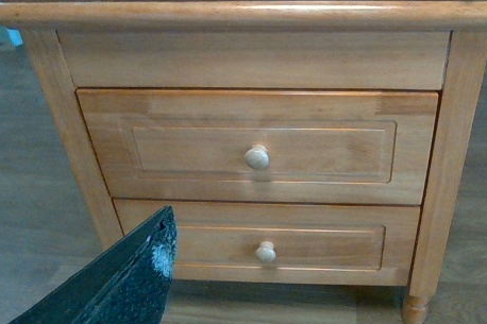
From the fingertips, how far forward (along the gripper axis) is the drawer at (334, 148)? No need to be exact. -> 30 cm
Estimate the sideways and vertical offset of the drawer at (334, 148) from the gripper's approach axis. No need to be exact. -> right: 2 cm and down: 18 cm
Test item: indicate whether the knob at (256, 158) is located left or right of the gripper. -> left
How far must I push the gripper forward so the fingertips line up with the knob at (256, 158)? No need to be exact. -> 29 cm
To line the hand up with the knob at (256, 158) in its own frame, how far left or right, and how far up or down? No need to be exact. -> left: 6 cm and down: 19 cm
